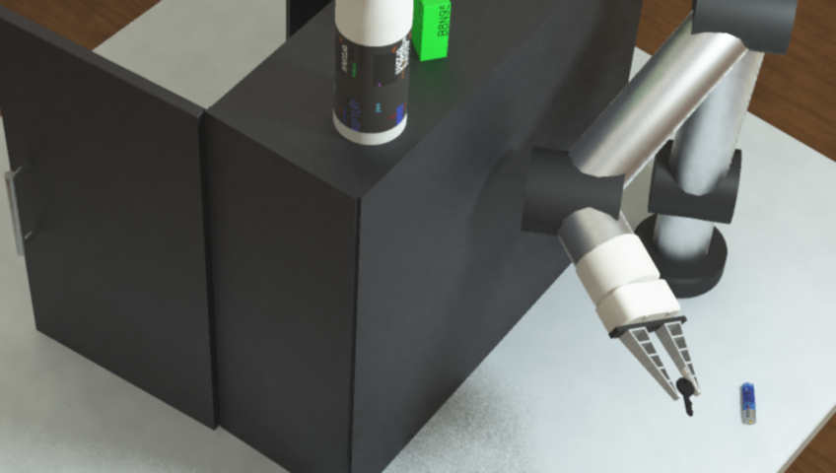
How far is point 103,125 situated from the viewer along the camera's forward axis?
76.67 inches

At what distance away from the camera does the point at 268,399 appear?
2.128 metres

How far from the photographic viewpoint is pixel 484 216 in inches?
82.00

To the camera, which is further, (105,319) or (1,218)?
(1,218)

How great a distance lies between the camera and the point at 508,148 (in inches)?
80.43

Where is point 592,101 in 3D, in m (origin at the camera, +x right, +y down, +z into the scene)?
(0.191, -0.147, 2.193)

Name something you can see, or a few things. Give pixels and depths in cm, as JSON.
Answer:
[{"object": "key", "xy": [687, 391], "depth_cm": 194.1}]

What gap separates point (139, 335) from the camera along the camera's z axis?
85.95 inches

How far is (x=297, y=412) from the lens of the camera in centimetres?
210.7

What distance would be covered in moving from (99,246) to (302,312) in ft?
0.870

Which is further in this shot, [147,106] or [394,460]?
[394,460]

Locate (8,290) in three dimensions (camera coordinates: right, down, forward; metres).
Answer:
(-0.480, 0.063, 2.351)

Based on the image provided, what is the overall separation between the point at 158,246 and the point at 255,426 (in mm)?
259

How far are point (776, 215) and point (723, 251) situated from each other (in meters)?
0.127

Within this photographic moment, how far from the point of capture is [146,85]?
187.3 centimetres

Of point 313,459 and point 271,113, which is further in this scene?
point 313,459

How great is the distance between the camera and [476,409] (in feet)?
7.448

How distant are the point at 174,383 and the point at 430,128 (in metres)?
0.525
